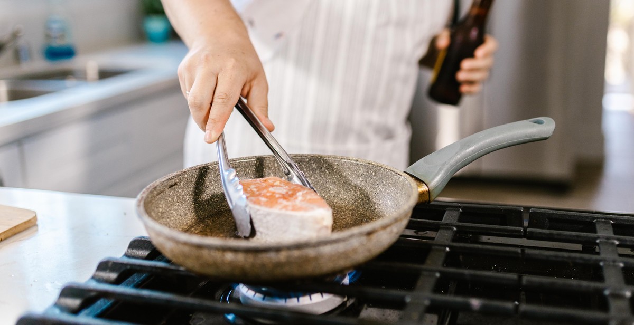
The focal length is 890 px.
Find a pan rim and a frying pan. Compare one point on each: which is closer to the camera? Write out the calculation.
Pan rim: at (282, 245), depth ≈ 78.8 cm
Frying pan: at (336, 180), depth ≈ 105.0 cm
Compare the depths: 78.8 < 105.0
Closer to the camera: pan rim
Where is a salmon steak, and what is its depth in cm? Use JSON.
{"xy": [286, 210], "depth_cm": 88.0}
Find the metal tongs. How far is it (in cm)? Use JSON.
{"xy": [233, 179], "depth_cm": 96.4}
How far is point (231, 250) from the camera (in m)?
0.791
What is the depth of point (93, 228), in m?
1.114
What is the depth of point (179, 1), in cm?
123.3
